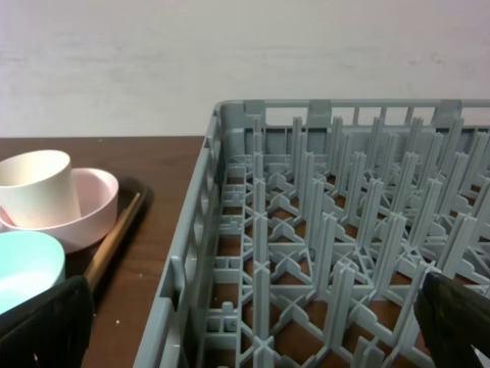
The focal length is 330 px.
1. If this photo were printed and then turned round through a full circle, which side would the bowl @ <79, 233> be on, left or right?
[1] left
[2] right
[1] left
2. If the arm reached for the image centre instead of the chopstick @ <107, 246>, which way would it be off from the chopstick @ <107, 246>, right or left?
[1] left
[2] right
[2] right
